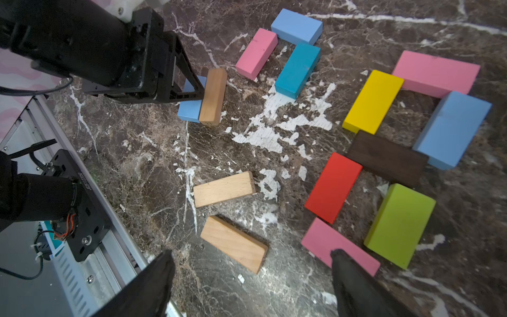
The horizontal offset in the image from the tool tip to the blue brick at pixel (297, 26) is 5.6 centimetres to the right.
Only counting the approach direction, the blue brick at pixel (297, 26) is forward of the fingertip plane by 21.0 centimetres.
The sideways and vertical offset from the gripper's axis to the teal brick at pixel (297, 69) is 5.3 centimetres to the right and 8.2 centimetres up.
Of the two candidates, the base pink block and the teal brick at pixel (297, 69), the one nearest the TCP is the base pink block.
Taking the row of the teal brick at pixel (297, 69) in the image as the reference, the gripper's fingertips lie below it.
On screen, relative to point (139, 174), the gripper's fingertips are lower.
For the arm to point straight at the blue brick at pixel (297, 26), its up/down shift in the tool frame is 12.8 centimetres up.
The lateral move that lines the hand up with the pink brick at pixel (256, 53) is 0.4 centimetres to the right.
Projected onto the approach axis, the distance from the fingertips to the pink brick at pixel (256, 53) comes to 20.7 centimetres.
